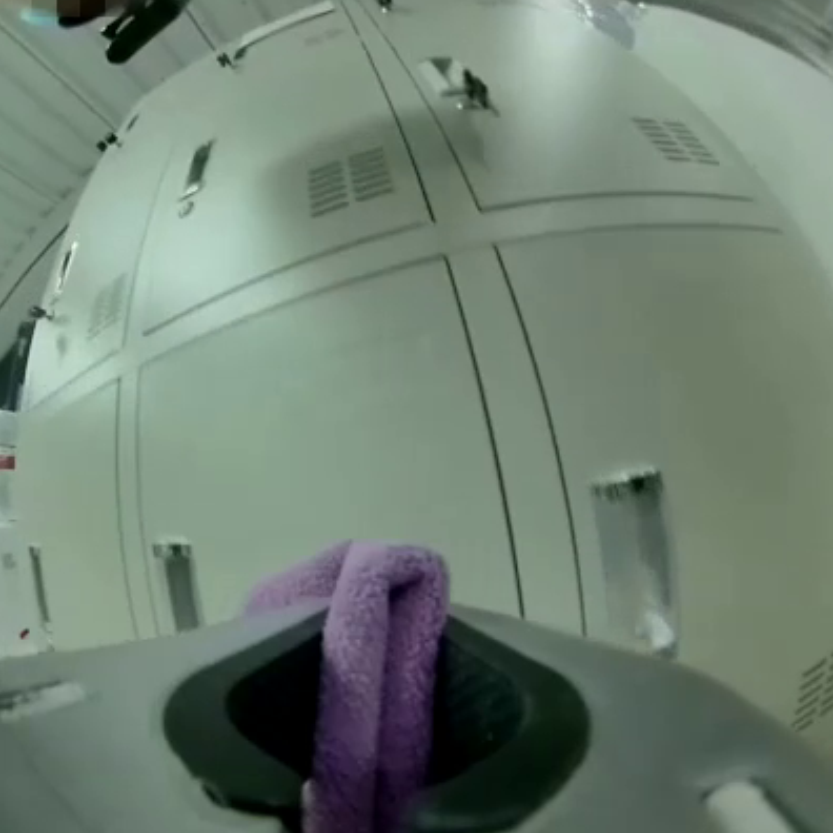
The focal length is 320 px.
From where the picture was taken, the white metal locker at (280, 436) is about 0.19 meters away.
